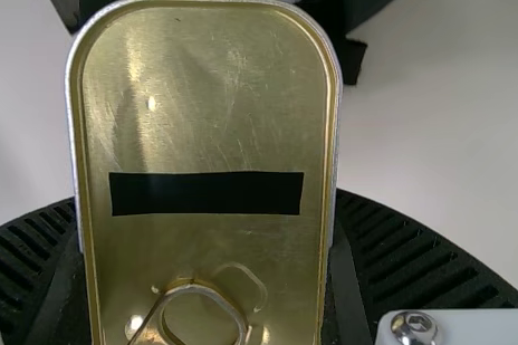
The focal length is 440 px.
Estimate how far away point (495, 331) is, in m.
0.062
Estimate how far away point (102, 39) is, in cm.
8.5
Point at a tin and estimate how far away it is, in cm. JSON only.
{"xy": [202, 98], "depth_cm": 8.8}
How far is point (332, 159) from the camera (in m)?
0.090
